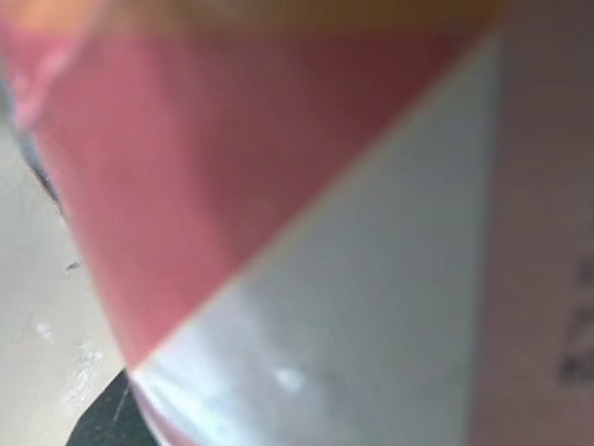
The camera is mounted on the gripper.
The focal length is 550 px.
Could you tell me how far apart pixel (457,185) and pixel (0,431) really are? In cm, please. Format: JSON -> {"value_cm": 11.1}
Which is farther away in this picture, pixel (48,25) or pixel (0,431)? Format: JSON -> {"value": "pixel (0,431)"}
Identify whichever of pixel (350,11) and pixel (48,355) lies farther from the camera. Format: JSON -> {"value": "pixel (48,355)"}
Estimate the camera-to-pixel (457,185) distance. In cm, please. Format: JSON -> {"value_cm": 4.4}
